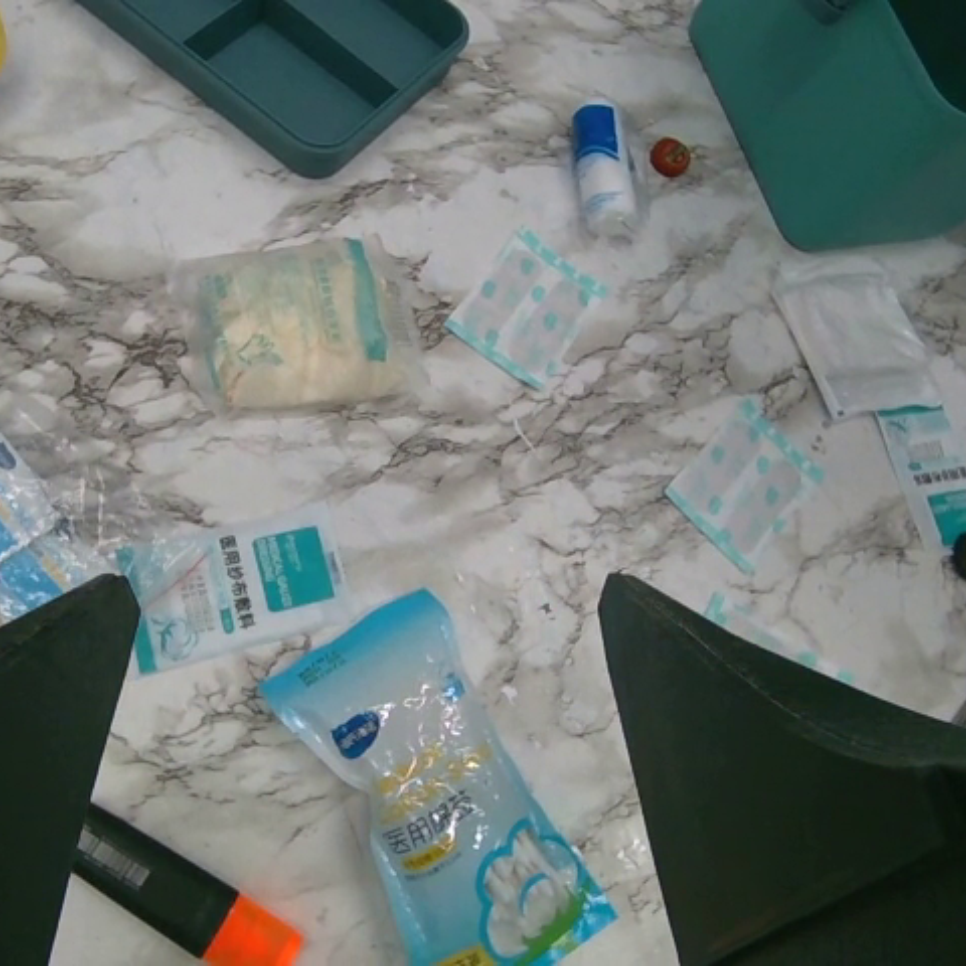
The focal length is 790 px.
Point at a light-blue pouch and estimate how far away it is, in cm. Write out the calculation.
Pixel: (484, 880)
Opposite edges: (370, 839), (510, 760)
Apparent size = √((510 − 370)² + (839 − 760)²) = 161 px
Actual size ≈ 7.0 cm
Depth = focal length × actual size ÷ apparent size = 790 × 7.0 ÷ 161 = 34.3 cm
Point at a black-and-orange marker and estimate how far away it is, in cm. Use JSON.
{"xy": [166, 890], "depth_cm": 30.9}
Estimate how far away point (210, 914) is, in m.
0.309
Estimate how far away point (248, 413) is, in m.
0.397
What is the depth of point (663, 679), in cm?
11.6
